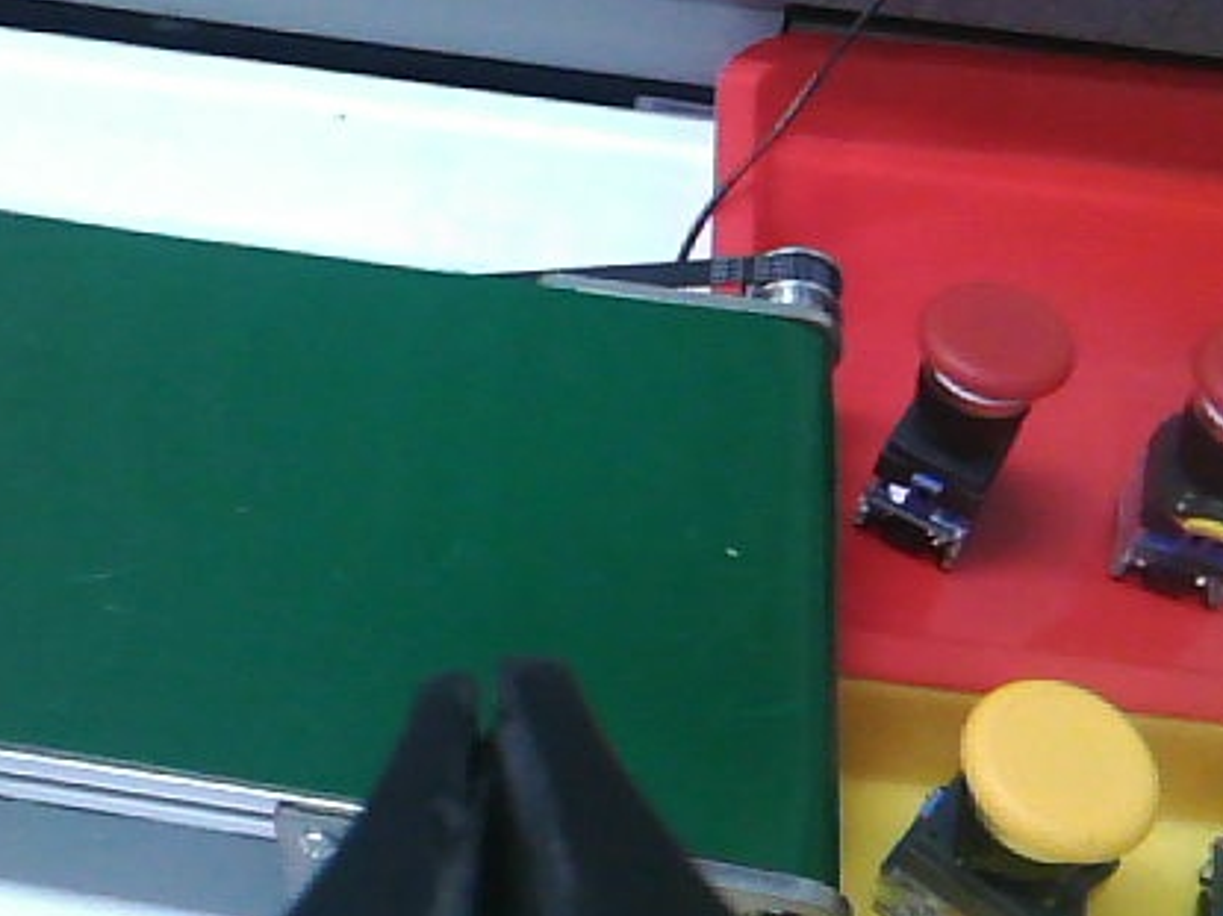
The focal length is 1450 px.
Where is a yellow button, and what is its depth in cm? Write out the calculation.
Pixel: (1056, 767)
Opposite edges: (962, 771), (1156, 771)
Span in the image = 1156 - 962 = 194 px
Real span ≈ 3.7 cm
Distance = focal length · real span / span in the image = 1450 · 3.7 / 194 = 27.7 cm
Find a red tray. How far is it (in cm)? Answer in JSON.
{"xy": [1168, 198], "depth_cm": 50.8}
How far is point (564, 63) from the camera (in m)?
0.538
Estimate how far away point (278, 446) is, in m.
0.342
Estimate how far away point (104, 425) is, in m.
0.343
